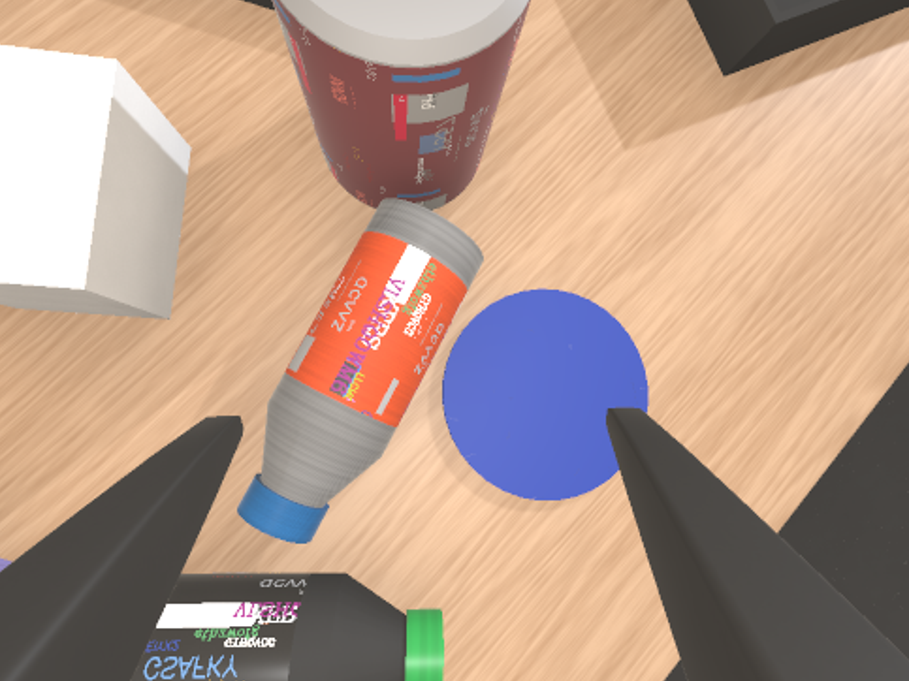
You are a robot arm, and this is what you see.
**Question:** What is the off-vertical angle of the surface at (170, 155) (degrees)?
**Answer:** 0

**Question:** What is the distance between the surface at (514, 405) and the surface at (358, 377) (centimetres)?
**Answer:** 7.9

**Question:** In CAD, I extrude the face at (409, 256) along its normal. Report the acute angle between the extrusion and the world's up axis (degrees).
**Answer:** 2

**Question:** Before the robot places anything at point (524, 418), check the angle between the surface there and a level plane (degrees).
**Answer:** 0

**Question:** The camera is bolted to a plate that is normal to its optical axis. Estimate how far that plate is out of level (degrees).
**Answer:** 9

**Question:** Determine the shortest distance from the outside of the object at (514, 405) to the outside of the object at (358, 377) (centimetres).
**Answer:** 1.2

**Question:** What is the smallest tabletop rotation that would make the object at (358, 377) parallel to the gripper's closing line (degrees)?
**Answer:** 62

